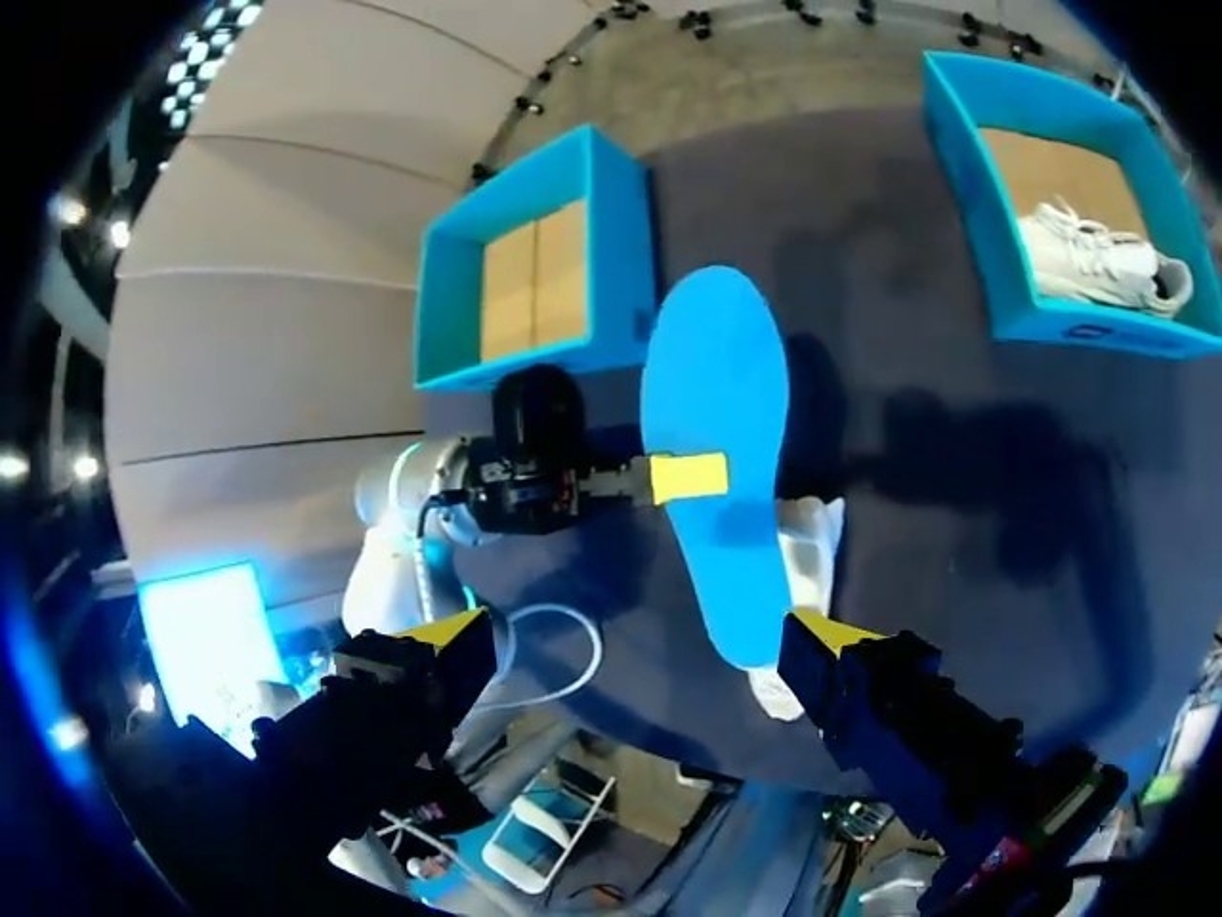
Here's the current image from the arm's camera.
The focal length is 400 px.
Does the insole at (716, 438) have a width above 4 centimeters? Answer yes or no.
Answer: yes
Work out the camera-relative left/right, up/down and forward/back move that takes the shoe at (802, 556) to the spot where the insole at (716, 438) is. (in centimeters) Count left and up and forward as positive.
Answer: (+11.7, +10.2, -14.4)
